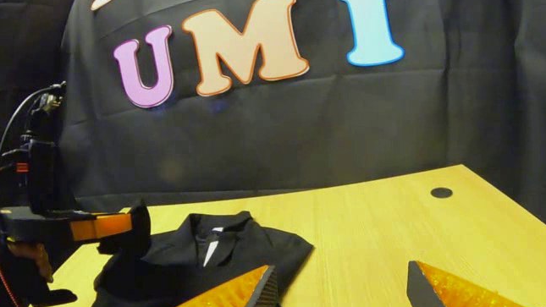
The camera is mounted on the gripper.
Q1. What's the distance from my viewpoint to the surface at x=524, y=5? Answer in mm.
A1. 486

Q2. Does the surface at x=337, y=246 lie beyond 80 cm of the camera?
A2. no

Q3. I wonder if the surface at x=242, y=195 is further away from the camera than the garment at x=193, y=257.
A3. yes

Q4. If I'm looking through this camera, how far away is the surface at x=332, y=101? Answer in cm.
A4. 78.5

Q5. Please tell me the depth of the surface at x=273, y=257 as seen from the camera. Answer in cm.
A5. 46.0

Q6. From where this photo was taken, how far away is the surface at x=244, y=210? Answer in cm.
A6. 68.8

